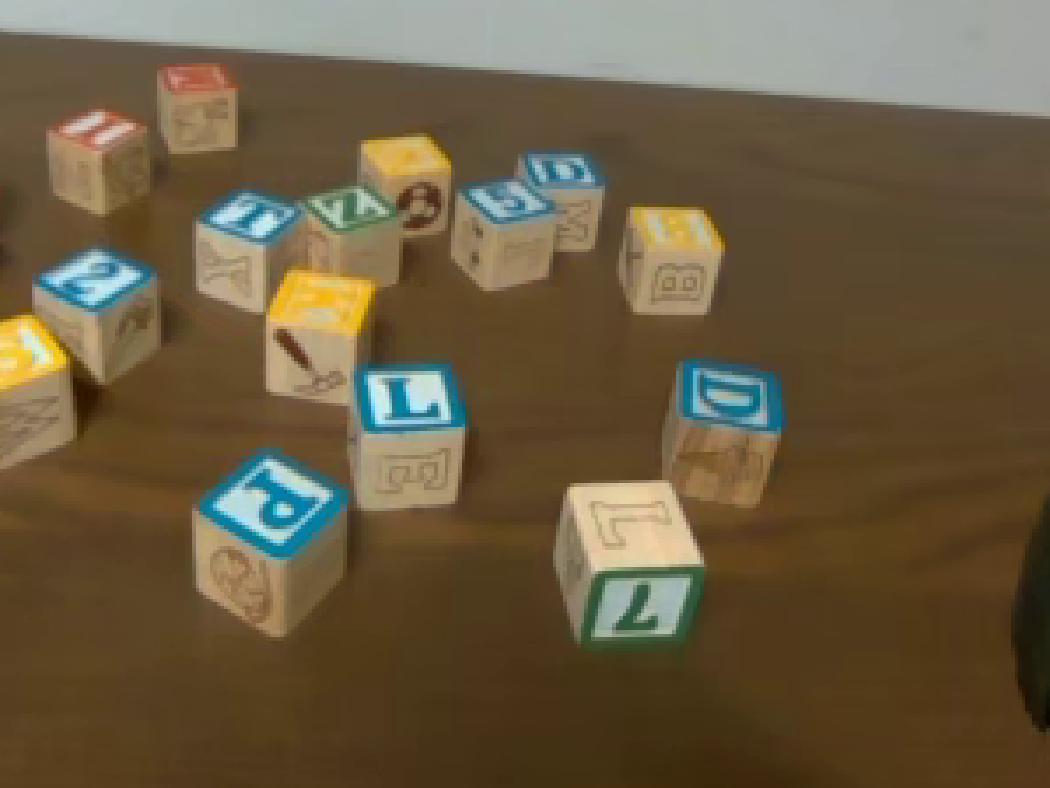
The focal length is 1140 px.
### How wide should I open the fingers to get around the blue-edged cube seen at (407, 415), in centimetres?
3.3 cm

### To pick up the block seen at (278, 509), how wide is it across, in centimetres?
4.3 cm

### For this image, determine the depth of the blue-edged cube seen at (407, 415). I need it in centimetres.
32.3 cm

